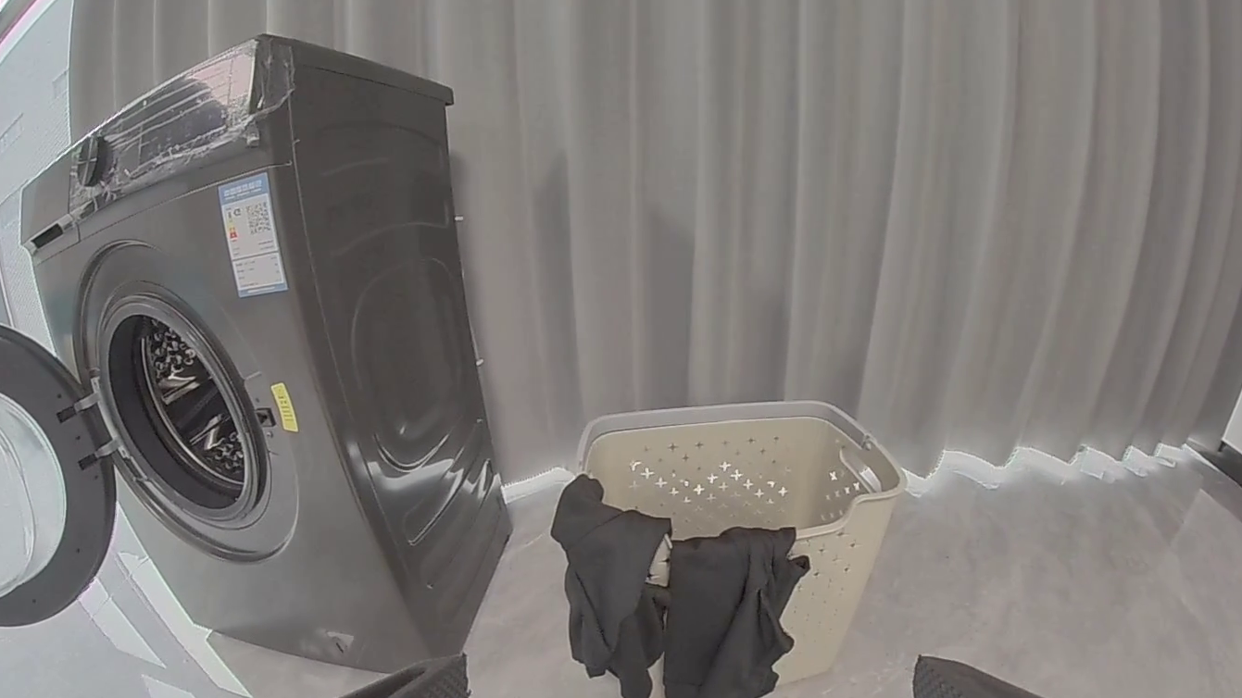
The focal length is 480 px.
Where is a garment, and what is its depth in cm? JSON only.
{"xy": [735, 581], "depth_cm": 48.3}
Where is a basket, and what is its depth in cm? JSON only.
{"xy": [766, 463], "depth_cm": 74.9}
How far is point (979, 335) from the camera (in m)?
0.960
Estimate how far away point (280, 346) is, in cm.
38.6
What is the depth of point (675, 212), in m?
0.868
